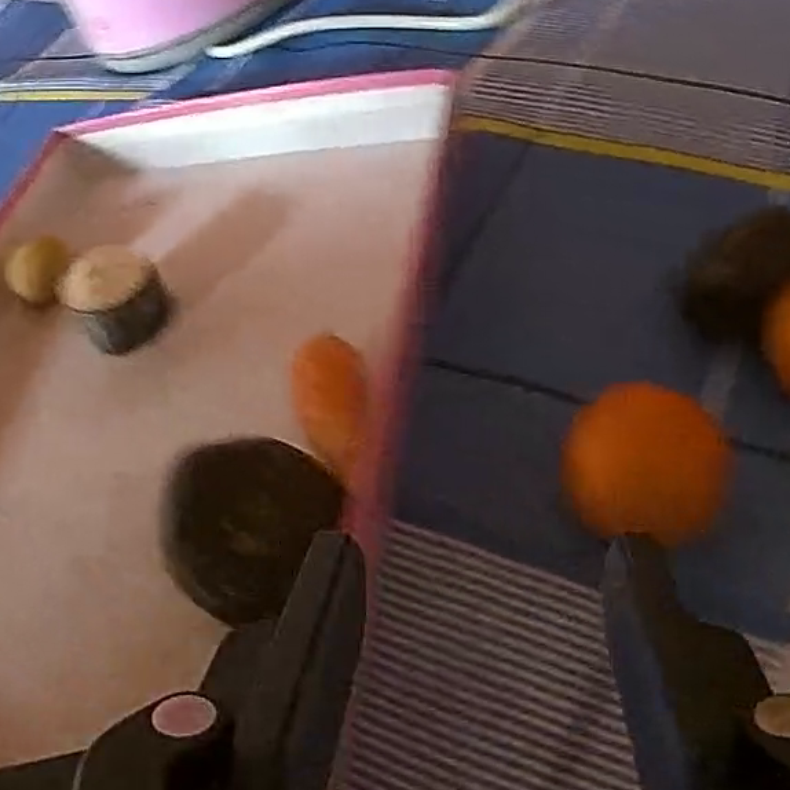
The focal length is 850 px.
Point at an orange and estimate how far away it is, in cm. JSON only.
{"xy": [642, 452], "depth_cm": 18.1}
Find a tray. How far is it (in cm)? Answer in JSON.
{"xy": [7, 476], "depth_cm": 24.5}
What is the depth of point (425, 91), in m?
0.298
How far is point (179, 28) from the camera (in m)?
0.402
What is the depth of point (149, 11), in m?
0.394
